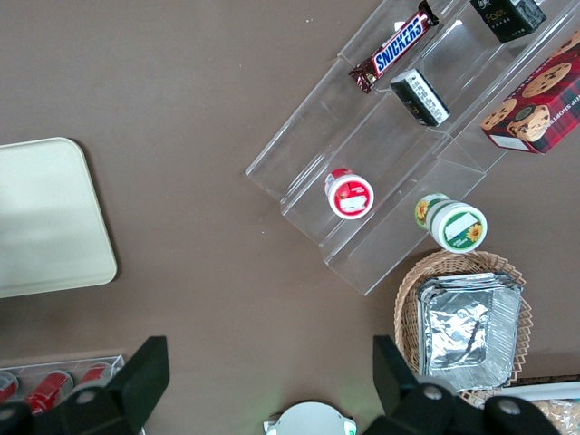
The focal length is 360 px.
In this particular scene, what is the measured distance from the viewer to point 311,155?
590 mm

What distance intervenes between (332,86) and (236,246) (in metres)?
0.309

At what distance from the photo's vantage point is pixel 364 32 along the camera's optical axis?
53.5 cm

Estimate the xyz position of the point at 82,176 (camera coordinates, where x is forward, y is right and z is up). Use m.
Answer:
(0.584, -0.343, 0.062)

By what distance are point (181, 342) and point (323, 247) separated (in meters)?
0.324

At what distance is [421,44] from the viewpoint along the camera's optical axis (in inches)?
20.37

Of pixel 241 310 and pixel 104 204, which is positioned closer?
pixel 104 204

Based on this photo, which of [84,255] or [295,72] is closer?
[295,72]

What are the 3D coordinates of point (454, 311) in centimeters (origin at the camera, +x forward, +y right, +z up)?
(60.3, 26.5, -16.1)

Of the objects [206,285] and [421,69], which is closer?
[421,69]

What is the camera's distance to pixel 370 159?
1.964ft

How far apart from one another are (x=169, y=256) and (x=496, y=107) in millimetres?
588

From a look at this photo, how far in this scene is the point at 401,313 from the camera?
64.3 centimetres

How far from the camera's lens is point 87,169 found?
581 millimetres

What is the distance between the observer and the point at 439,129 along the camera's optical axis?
54.1 centimetres

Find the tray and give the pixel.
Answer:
[45,218]

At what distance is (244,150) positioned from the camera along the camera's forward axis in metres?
0.585

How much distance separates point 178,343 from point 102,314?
0.481 feet
